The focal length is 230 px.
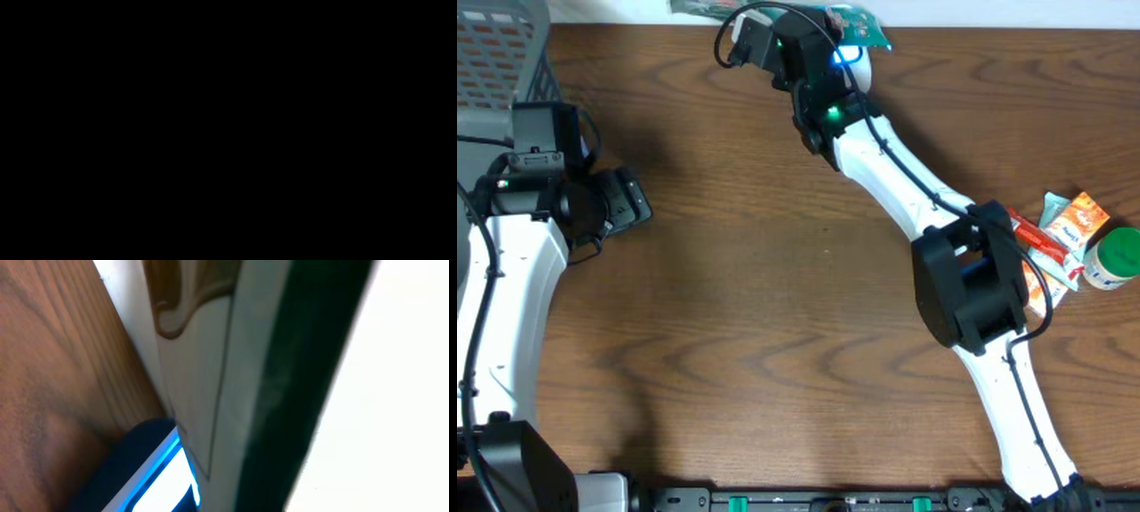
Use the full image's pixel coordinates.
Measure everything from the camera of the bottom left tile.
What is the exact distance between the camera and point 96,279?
22.7 cm

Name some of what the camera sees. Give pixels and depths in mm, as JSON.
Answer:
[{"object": "blue-lit scanner", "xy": [151, 473], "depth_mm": 151}]

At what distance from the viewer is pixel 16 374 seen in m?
0.161

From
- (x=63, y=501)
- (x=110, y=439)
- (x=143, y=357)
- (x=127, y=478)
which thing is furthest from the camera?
(x=143, y=357)

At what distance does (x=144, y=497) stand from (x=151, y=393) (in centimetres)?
13.8

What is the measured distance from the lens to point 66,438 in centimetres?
18.2

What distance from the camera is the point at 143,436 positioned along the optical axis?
0.610 feet

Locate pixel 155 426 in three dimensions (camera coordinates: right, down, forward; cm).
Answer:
(-5.5, 3.4, 18.9)

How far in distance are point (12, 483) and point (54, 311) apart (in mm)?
133

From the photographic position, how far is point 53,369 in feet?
0.595

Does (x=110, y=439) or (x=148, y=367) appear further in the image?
(x=148, y=367)

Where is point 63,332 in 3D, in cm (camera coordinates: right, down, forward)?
(-13.6, -4.6, 19.3)

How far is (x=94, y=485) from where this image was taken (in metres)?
0.165

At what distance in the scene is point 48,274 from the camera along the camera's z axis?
7.49 inches

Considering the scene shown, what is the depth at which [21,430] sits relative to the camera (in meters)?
0.158

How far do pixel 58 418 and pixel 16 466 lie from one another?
0.040 m

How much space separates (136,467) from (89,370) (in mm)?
108

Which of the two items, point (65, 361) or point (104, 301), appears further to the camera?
point (104, 301)
